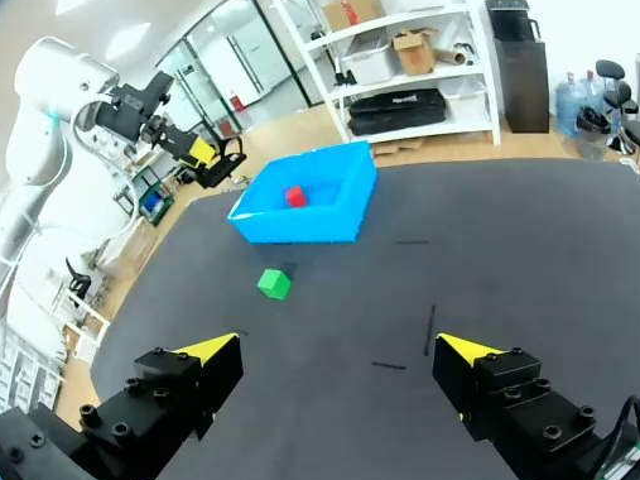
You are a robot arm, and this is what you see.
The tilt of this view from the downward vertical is 51 deg.
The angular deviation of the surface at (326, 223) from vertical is 3 deg.
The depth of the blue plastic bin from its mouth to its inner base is 0.07 m.
